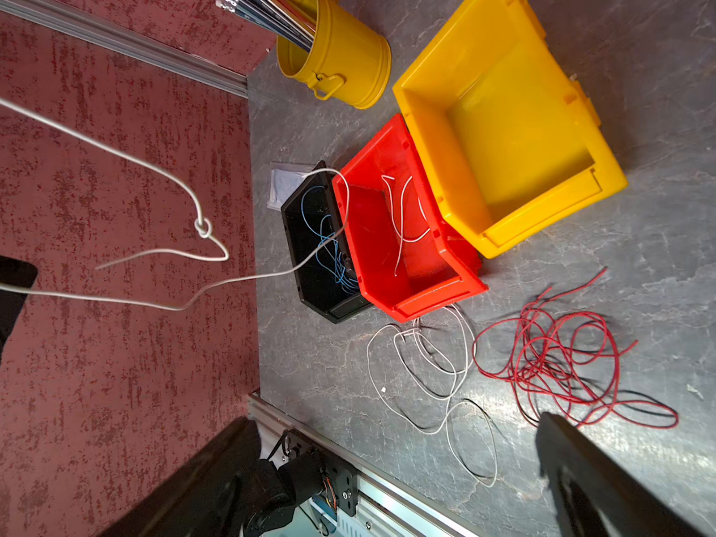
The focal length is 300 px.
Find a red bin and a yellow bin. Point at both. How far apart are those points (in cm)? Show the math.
Red bin: at (439, 286), depth ≈ 31.3 cm
Yellow bin: at (519, 163), depth ≈ 29.4 cm
Offset across the image ≈ 13.6 cm
Depth offset = 31.3 - 29.4 = 1.9 cm
Straight-line distance = √(offset across the image² + depth offset²) = √(13.6² + 1.9²) = 13.7 cm
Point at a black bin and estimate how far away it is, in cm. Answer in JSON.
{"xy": [322, 293], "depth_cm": 44.8}
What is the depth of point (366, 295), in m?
0.336
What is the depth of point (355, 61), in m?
0.369
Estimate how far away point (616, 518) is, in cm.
6.6
